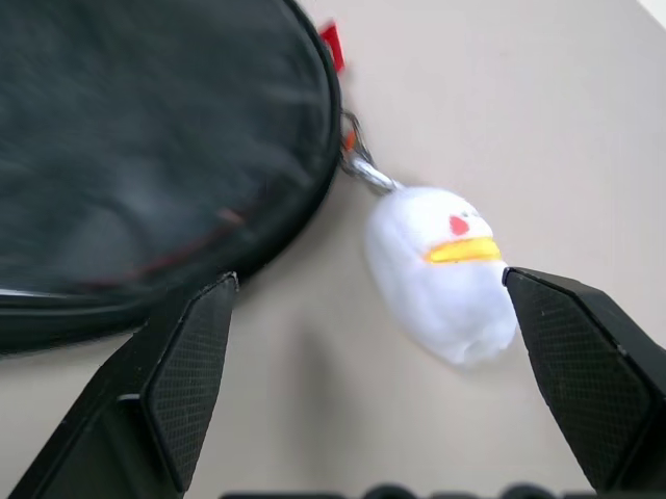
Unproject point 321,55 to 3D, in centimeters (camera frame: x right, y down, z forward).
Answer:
(-0.3, -8.8, 18.6)

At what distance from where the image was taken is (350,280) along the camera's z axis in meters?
0.171

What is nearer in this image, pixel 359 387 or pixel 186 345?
pixel 186 345

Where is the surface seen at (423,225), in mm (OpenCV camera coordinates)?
(36, -9, 156)

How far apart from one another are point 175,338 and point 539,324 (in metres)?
0.075

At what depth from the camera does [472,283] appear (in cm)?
15.1

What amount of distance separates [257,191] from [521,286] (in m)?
0.096

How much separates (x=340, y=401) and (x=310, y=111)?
0.117 metres

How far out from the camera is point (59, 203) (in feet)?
0.450

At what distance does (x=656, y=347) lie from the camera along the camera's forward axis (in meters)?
0.065

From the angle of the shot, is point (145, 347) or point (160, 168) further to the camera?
point (160, 168)

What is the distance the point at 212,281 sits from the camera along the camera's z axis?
0.304 ft

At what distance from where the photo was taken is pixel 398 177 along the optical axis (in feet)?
0.645

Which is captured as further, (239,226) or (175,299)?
(239,226)

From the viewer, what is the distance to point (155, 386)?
0.200 feet

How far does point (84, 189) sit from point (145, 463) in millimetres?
109

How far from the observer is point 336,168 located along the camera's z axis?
0.180 meters
